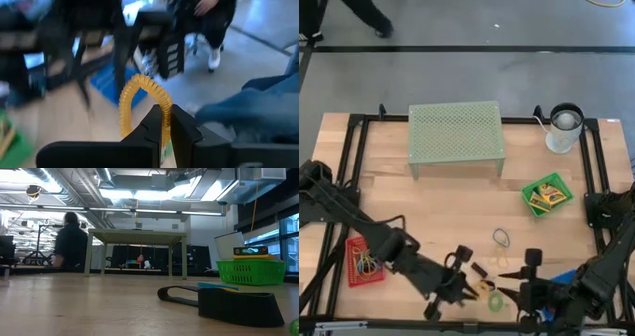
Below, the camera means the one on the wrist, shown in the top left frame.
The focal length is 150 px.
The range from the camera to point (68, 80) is 0.5 m.
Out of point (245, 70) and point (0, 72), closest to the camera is point (0, 72).
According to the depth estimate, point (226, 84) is 1.4 m from the camera.
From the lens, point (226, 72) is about 1.5 m away.
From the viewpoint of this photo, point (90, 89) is 0.5 m away.
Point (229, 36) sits 2.0 m from the camera.
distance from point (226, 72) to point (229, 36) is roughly 0.7 m
